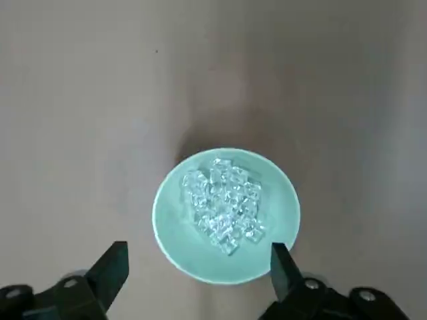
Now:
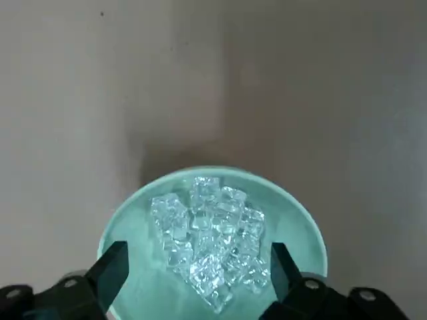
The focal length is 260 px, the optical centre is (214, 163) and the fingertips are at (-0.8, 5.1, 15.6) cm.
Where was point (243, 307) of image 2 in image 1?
[245, 251]
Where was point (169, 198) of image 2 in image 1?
[195, 173]
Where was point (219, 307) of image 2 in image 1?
[228, 251]
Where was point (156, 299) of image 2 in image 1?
[184, 244]
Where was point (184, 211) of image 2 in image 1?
[205, 183]
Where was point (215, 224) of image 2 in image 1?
[227, 192]
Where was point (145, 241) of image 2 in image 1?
[178, 204]
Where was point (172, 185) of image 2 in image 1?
[198, 163]
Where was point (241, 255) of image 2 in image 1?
[244, 215]
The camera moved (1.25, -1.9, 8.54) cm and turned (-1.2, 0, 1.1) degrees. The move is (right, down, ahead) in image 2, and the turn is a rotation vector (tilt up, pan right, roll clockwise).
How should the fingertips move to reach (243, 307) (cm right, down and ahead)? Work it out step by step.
Match in image 1: (245, 251)
Lens distortion: small
With the camera's turn undone = (245, 251) rotated by (1.2, 0, -1.1) degrees = (246, 244)
Parallax in y = 244 - 307 = -63 px
Pixels from centre = 244 - 163 = 81 px
Depth = (focal length × move down - pixels from centre × move ahead) / parallax = (260 × (-1.9) - 81 × 8.54) / (-63) = (-494 - 691.74) / (-63) = -1185.74 / (-63) = 18.8 cm
Right of the camera = (x - centre x) × depth / focal length = (243 - 214) × 18.8 / 260 = 2.1 cm
Down from the camera = (y - centre y) × depth / focal length = (307 - 163) × 18.8 / 260 = 10.4 cm
From the fingertips = (right, down, depth) - fingertips = (2.1, 10.4, 18.8) - (-0.8, 5.1, 15.6) = (2.9, 5.3, 3.2) cm
Would the fingertips close on that exact spot? no
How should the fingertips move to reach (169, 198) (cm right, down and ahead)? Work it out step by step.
Match in image 1: (195, 173)
Lens distortion: small
With the camera's turn undone = (195, 173) rotated by (1.2, 0, -1.1) degrees = (195, 168)
Parallax in y = 168 - 198 = -30 px
Pixels from centre = 168 - 163 = 5 px
Depth = (focal length × move down - pixels from centre × move ahead) / parallax = (260 × (-1.9) - 5 × 8.54) / (-30) = (-494 - 42.7) / (-30) = -536.7 / (-30) = 17.9 cm
Right of the camera = (x - centre x) × depth / focal length = (169 - 214) × 17.9 / 260 = -3.1 cm
Down from the camera = (y - centre y) × depth / focal length = (198 - 163) × 17.9 / 260 = 2.4 cm
From the fingertips = (right, down, depth) - fingertips = (-3.1, 2.4, 17.9) - (-0.8, 5.1, 15.6) = (-2.3, -2.7, 2.3) cm
Would the fingertips close on that exact spot? no
